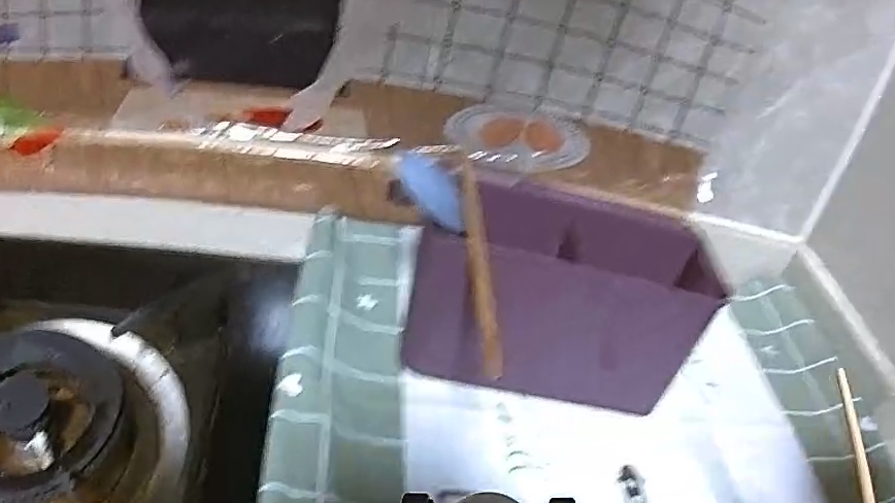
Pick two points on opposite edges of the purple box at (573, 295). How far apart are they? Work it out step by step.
Real size ≈ 17.6 cm
Endpoints: (415, 267), (708, 320)
Size in the image = √((708 - 415)² + (320 - 267)²) = 298 px
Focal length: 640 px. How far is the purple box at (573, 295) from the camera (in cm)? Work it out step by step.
Distance = focal length × real size / size in the image = 640 × 17.6 / 298 = 37.8 cm
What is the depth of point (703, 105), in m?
0.482
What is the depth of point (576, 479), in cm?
37.1
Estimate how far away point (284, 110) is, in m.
0.449
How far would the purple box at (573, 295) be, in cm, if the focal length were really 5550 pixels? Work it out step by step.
Distance = focal length × real size / size in the image = 5550 × 17.6 / 298 = 327.8 cm
